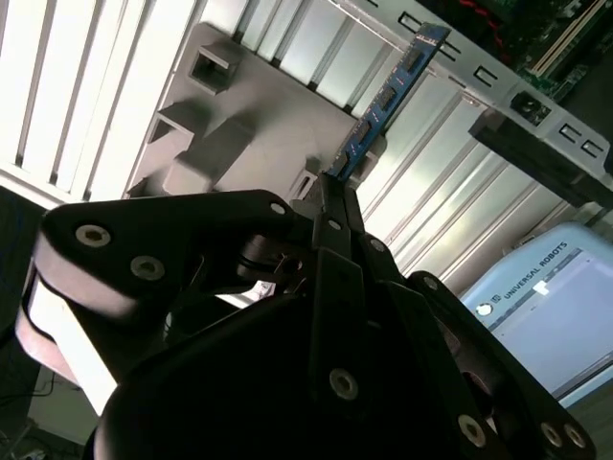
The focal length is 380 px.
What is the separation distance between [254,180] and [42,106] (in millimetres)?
229

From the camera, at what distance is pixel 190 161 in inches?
9.73

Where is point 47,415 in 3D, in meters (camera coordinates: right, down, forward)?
(-1.280, 0.936, 1.861)

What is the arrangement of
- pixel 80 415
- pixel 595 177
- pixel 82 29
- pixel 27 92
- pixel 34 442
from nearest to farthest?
pixel 595 177
pixel 82 29
pixel 27 92
pixel 80 415
pixel 34 442

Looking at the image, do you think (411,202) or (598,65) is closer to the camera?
(598,65)

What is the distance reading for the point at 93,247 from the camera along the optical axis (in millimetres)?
74

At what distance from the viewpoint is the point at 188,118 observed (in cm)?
35.1

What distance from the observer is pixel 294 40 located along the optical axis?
33.3 cm

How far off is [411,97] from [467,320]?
278 mm

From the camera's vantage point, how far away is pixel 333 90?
1.147ft

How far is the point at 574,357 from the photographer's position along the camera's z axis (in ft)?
1.498

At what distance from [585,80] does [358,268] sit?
330 mm

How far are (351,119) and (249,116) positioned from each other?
0.320 ft

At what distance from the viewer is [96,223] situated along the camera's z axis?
3.11 inches

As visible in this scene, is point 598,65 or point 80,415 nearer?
point 598,65

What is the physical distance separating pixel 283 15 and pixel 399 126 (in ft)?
0.467

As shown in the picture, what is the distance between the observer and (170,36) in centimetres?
34.0

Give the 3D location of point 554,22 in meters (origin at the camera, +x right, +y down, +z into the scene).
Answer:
(0.159, -0.130, 0.239)

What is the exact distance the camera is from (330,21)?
323 mm

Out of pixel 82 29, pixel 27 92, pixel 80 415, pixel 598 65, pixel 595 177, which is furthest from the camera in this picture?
pixel 80 415

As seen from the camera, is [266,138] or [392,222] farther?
[392,222]

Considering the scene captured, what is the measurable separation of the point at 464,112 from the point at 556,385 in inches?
15.10

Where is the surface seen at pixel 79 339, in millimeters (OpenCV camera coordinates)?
(-43, 21, 71)
